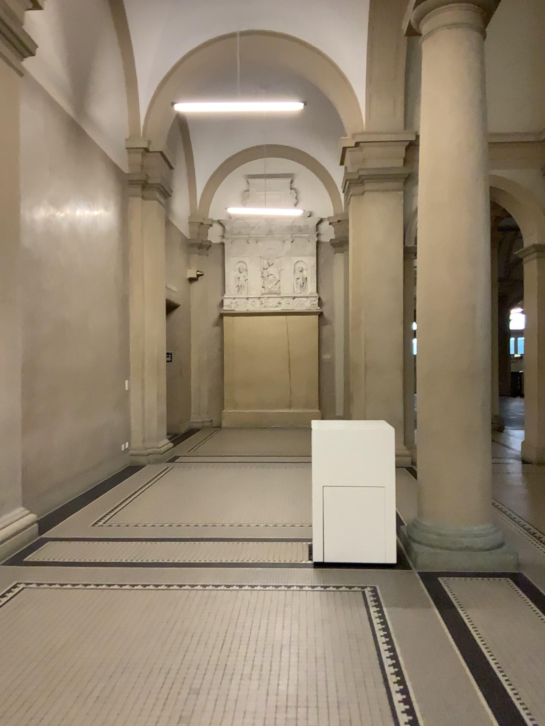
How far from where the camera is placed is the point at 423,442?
4.53 meters

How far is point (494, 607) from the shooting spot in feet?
11.8

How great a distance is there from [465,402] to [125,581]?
2697 mm

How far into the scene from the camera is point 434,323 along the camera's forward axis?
445 centimetres

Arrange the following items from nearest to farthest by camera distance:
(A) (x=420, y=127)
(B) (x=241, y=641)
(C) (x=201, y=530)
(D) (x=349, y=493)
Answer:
(B) (x=241, y=641), (D) (x=349, y=493), (A) (x=420, y=127), (C) (x=201, y=530)

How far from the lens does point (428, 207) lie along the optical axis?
4.50 metres

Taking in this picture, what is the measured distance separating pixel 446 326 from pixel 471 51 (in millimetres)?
2013

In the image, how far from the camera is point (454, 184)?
439 cm

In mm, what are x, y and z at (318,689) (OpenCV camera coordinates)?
(200, 1484, 2729)

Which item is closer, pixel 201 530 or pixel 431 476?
pixel 431 476

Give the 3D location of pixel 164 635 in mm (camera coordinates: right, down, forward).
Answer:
(-587, 1479, 3254)

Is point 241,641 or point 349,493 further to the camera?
point 349,493

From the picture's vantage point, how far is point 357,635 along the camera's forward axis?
3246 millimetres

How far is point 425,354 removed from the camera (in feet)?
14.7

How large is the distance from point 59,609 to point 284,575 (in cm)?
145

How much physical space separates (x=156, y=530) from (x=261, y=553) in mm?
980

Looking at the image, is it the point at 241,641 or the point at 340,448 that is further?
the point at 340,448

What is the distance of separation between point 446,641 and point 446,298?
2.32 meters

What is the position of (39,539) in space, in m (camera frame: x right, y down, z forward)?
(-1.87, 1.42, 4.83)

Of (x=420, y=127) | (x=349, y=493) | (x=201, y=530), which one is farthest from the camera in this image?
(x=201, y=530)

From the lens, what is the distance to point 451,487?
441 cm

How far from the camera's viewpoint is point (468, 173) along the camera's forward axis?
4375 millimetres

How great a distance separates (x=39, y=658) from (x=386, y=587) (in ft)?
6.92
